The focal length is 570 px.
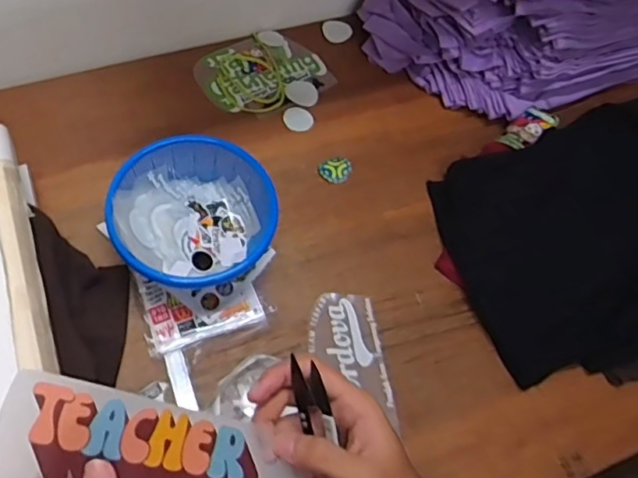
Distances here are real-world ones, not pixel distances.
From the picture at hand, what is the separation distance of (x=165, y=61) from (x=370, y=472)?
0.966 m

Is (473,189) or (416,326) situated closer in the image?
(416,326)

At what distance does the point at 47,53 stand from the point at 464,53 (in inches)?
31.09

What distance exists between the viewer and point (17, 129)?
0.958 metres

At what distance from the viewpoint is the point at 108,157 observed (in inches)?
37.17

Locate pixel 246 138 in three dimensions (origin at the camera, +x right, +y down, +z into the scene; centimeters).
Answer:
(-13.4, -18.2, 99.4)

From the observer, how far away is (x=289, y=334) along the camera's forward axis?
845 millimetres

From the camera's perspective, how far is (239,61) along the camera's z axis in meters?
1.067

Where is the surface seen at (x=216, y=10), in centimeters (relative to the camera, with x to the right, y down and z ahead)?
(-21.2, -47.1, 110.6)

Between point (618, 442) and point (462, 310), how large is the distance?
26.1cm

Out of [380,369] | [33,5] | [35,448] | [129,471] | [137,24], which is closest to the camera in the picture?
[35,448]

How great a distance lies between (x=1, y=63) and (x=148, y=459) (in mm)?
963

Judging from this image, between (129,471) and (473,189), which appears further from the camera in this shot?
(473,189)

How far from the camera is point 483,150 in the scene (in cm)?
105.8

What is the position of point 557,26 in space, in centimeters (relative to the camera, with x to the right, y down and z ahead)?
(38.0, -35.1, 95.8)

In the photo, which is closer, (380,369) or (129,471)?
(129,471)

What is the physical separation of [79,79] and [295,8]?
1.521ft

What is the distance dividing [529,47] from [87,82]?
2.696 ft

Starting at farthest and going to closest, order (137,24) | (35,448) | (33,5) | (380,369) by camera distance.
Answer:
1. (137,24)
2. (33,5)
3. (380,369)
4. (35,448)

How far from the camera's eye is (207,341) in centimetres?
82.3

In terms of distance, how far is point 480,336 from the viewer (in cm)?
91.2

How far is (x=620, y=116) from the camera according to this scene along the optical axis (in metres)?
1.133

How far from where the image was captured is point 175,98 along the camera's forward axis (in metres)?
1.016
